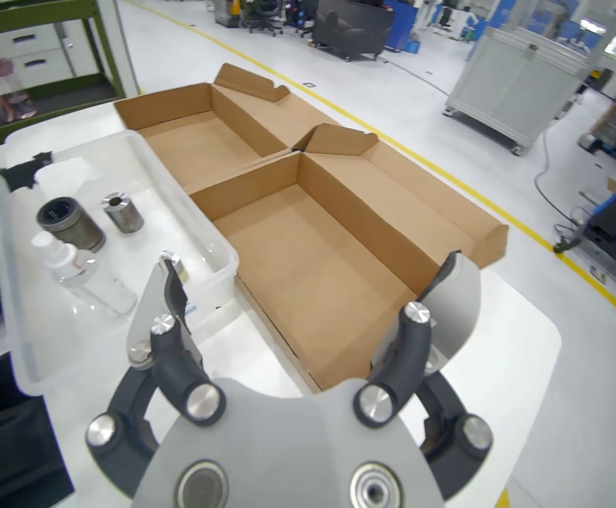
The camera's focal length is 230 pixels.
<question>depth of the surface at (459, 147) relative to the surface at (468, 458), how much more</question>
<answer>203.2 centimeters</answer>
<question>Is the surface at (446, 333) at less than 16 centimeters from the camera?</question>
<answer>yep</answer>
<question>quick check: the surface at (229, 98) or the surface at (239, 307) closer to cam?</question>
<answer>the surface at (239, 307)</answer>
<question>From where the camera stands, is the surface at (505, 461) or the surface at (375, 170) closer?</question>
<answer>the surface at (505, 461)</answer>
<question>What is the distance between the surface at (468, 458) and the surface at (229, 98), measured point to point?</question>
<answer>61.4 centimeters</answer>
